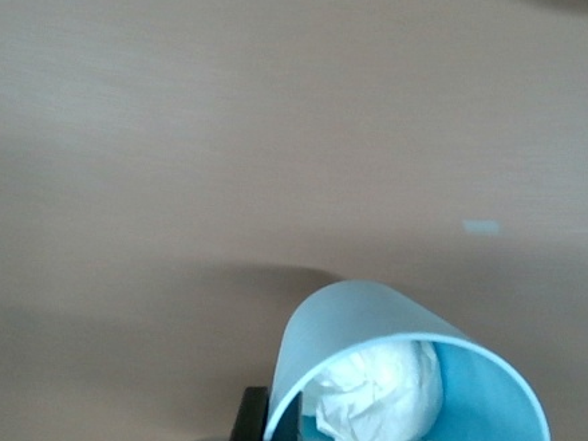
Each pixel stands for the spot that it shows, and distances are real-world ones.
How far do you reckon pixel (540, 437) is from pixel (454, 227)? Roughly is fine. Spell it out. Eleven centimetres.
Locate the cup wall with one point. (477, 404)
